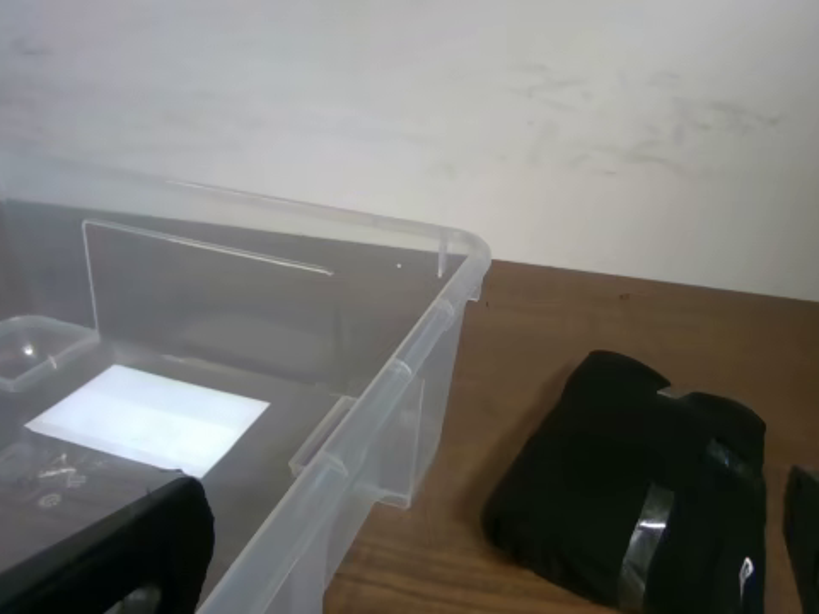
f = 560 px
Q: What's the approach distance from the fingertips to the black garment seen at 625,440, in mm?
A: 174 millimeters
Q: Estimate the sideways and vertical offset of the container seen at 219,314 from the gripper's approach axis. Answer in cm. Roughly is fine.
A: 19 centimeters to the left and 10 centimeters down
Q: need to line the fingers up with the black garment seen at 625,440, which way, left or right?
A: right
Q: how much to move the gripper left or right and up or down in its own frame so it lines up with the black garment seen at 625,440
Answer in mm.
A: 81 millimeters to the right and 122 millimeters down
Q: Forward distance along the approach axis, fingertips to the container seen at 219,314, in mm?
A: 290 millimeters
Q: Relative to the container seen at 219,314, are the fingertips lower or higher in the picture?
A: lower
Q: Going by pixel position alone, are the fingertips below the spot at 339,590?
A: no
